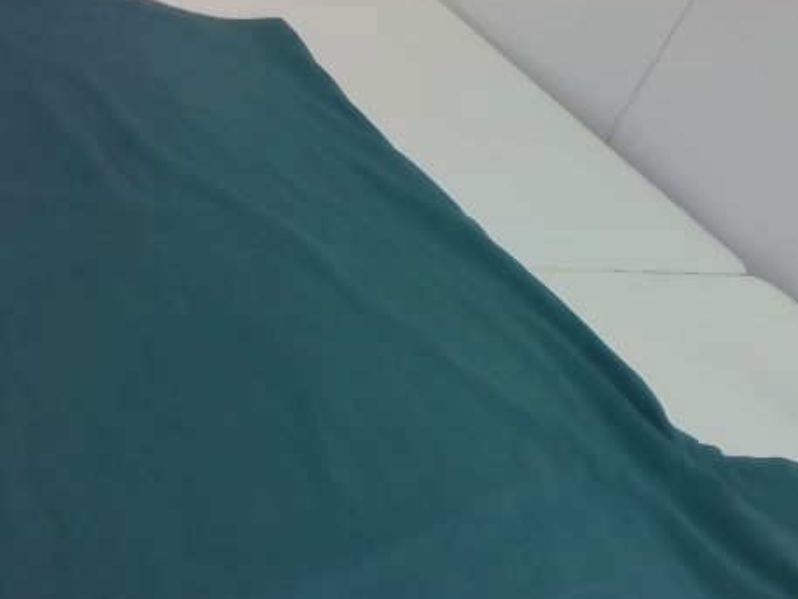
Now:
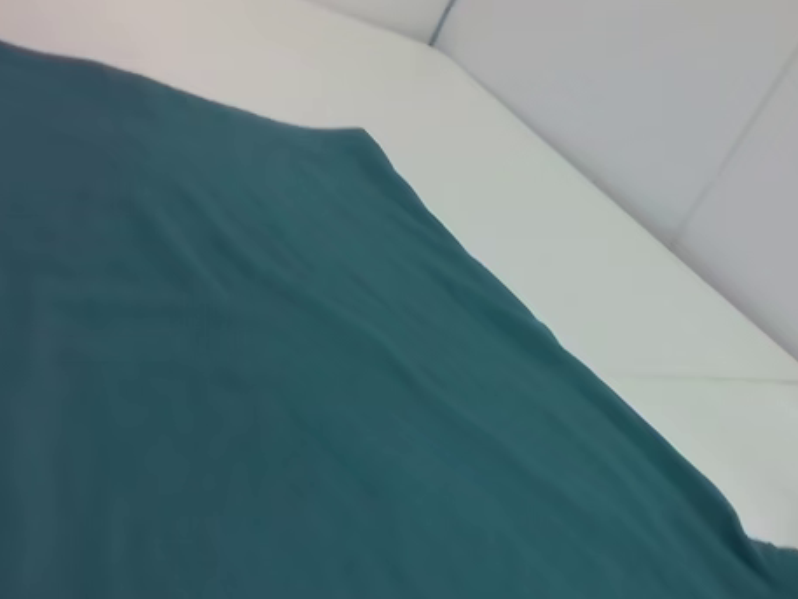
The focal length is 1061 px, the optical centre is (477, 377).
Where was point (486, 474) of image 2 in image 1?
[407, 366]
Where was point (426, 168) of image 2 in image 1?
[351, 61]
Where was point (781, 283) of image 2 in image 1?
[717, 175]
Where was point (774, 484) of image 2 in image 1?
[704, 373]
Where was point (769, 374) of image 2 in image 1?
[704, 267]
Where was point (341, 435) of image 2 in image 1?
[253, 329]
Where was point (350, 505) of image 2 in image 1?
[262, 398]
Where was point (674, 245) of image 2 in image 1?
[611, 139]
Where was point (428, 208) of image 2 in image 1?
[352, 102]
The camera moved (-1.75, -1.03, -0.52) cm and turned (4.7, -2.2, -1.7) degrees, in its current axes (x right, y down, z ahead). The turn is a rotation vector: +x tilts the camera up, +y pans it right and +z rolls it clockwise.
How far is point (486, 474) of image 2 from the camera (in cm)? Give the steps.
Match in image 1: (407, 366)
Lens distortion: small
With the camera's turn undone = (407, 366) rotated by (-4.7, 2.2, 1.7) degrees = (447, 452)
Disparity in x = 447 - 486 = -39 px
Pixels from centre = 447 - 477 = -30 px
Depth = (focal length * move right - pixels from centre * move ahead) / disparity = (1061 * (-1.75) - (-30) * (-0.52)) / (-39) = (-1856.75 - 15.6) / (-39) = -1872.35 / (-39) = 48.0 cm
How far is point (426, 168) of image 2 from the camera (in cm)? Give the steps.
Match in image 1: (351, 61)
Lens distortion: small
With the camera's turn undone = (351, 61) rotated by (-4.7, 2.2, 1.7) degrees = (402, 152)
Disparity in x = 402 - 426 = -24 px
Pixels from centre = 402 - 477 = -75 px
Depth = (focal length * move right - pixels from centre * move ahead) / disparity = (1061 * (-1.75) - (-75) * (-0.52)) / (-24) = (-1856.75 - 39) / (-24) = -1895.75 / (-24) = 79.0 cm
